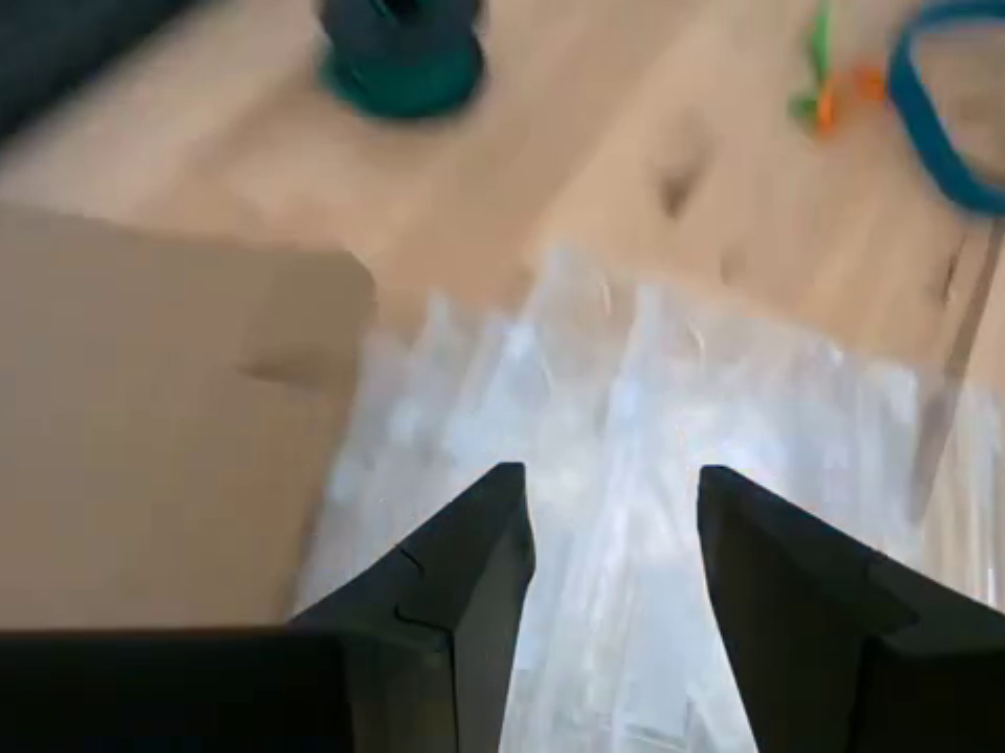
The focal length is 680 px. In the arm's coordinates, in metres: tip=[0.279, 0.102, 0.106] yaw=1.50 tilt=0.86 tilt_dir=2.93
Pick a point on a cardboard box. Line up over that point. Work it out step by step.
Cardboard box: pixel (122, 364)
Going straight down, the gripper lands at: (537, 615)
Gap right in the image ≈ -0.122 m
Gap up in the image ≈ 0.060 m
Image right, in the arm's axes = (cos(yaw), sin(yaw)) = (cos(1.50), sin(1.50)) = (0.071, 0.997)
Image up, in the arm's axes = (-sin(yaw), cos(yaw)) = (-0.997, 0.071)
Move = gap right × image right + gap up × image up = -0.122 × (0.071, 0.997) + 0.060 × (-0.997, 0.071) = (-0.068, -0.117) m
New position = tip + move = (0.279, 0.102) + (-0.068, -0.117) = (0.211, -0.015) m
Length of the move = √((-0.068)² + (-0.117)²) = 0.135 m
Lined up already (within 0.02 m)? 0.135 ≥ 0.02, so no
